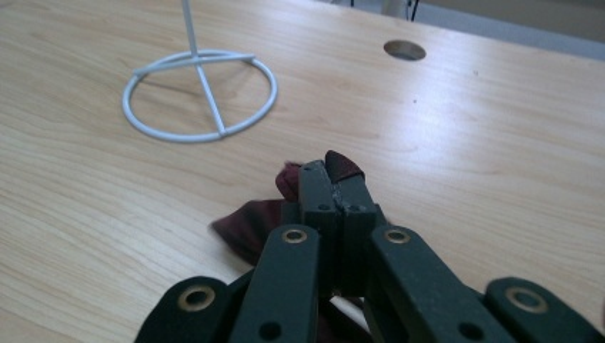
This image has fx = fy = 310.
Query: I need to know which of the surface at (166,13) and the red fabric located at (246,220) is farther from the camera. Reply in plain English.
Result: Comparing the red fabric located at (246,220) and the surface at (166,13), the more distant object is the surface at (166,13).
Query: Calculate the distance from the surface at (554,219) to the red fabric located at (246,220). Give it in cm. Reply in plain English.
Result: A straight line from the surface at (554,219) to the red fabric located at (246,220) would be 20.9 centimeters long.
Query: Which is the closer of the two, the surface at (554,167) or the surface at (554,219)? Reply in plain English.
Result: When the surface at (554,167) and the surface at (554,219) are compared by distance to the camera, the closer is the surface at (554,219).
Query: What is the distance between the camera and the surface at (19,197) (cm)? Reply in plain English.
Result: In camera coordinates, the surface at (19,197) has a depth of 20.3 centimeters.
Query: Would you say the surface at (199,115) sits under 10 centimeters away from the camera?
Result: No.
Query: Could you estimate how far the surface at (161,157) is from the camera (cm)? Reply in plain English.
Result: The camera is separated from the surface at (161,157) by 23.1 centimeters.
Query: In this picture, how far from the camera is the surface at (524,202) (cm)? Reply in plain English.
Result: The distance from the camera to the surface at (524,202) is 22.0 centimeters.
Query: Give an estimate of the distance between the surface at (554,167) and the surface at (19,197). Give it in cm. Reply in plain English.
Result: The Euclidean distance from the surface at (554,167) to the surface at (19,197) measures 38.9 centimeters.
